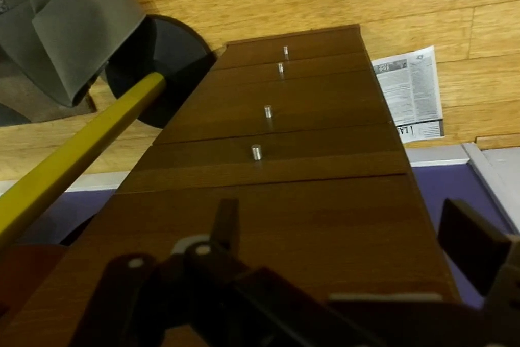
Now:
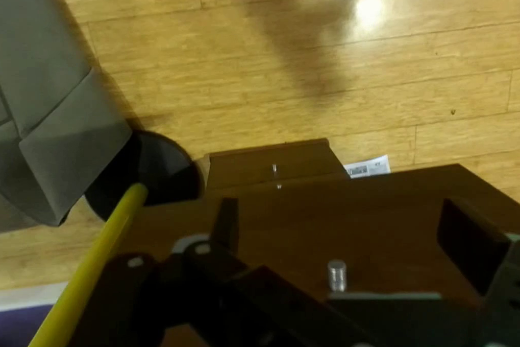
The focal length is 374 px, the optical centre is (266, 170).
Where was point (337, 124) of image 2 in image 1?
[372, 6]
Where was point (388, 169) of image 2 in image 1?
[434, 64]
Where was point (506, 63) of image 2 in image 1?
out of view
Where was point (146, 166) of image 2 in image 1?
[161, 54]
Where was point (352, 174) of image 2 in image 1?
[387, 70]
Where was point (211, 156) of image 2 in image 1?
[227, 44]
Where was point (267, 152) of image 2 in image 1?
[286, 39]
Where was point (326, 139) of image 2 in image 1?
[357, 25]
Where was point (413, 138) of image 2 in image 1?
[468, 24]
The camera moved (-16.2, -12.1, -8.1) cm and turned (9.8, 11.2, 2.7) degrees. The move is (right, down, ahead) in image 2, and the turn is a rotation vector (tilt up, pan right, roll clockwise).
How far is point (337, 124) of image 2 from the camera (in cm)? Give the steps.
In image 1: (372, 6)
Lens distortion: small
With the camera's turn undone = (372, 6) rotated by (-9.8, -11.2, -2.7) degrees = (287, 79)
Shift in x = 287 − 337 = -50 px
Pixels from centre = 287 − 266 = 21 px
Depth = (focal length × move right − pixels from centre × move ahead) ÷ shift = (374 × (-16.2) − 21 × (-8.1)) ÷ (-50) = (-6058.8 − (-170.1)) ÷ (-50) = -5888.7 ÷ (-50) = 117.8 cm
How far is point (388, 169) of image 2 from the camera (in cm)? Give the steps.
In image 1: (434, 64)
Lens distortion: small
With the camera's turn undone = (434, 64) rotated by (-9.8, -11.2, -2.7) degrees = (345, 130)
Shift in x = 345 − 388 = -43 px
Pixels from centre = 345 − 266 = 79 px
Depth = (focal length × move right − pixels from centre × move ahead) ÷ shift = (374 × (-16.2) − 79 × (-8.1)) ÷ (-43) = (-6058.8 − (-639.9)) ÷ (-43) = -5418.9 ÷ (-43) = 126.0 cm
